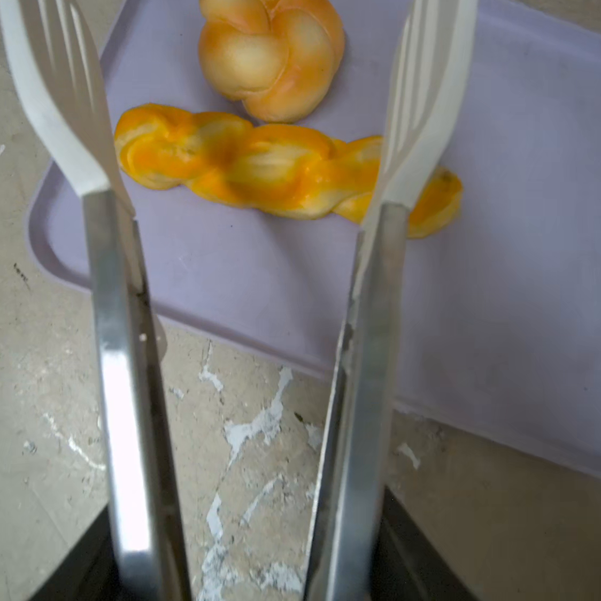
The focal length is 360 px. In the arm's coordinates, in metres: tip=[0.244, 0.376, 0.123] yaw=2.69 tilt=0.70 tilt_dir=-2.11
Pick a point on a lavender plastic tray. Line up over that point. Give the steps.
Lavender plastic tray: pixel (542, 290)
Spot straight below the gripper: (235, 423)
Offset right in the image: about 0.190 m
Offset up in the image: about 0.076 m
Image right, in the arm's axes = (cos(yaw), sin(yaw)) = (cos(2.69), sin(2.69)) = (-0.900, 0.436)
Image up, in the arm's axes = (-sin(yaw), cos(yaw)) = (-0.436, -0.900)
Move = offset right * image right + offset up * image up = 0.190 * (-0.900, 0.436) + 0.076 * (-0.436, -0.900) = (-0.204, 0.014) m
New position = tip + move = (0.244, 0.376) + (-0.204, 0.014) = (0.040, 0.390) m
Distance to move = sqrt((-0.204)^2 + 0.014^2) = 0.204 m
Lined up to begin with (within 0.02 m)? 0.204 >= 0.02, so no
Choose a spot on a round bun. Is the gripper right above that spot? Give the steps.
Round bun: pixel (271, 43)
Spot straight below the gripper: (235, 423)
Offset right in the image: about 0.014 m
Offset up in the image: about 0.194 m
Image right, in the arm's axes = (cos(yaw), sin(yaw)) = (cos(2.69), sin(2.69)) = (-0.900, 0.436)
Image up, in the arm's axes = (-sin(yaw), cos(yaw)) = (-0.436, -0.900)
Move = offset right * image right + offset up * image up = 0.014 * (-0.900, 0.436) + 0.194 * (-0.436, -0.900) = (-0.097, -0.168) m
New position = tip + move = (0.244, 0.376) + (-0.097, -0.168) = (0.147, 0.208) m
Distance to move = sqrt((-0.097)^2 + (-0.168)^2) = 0.194 m
Lined up (within 0.02 m)? 0.194 >= 0.02, so no
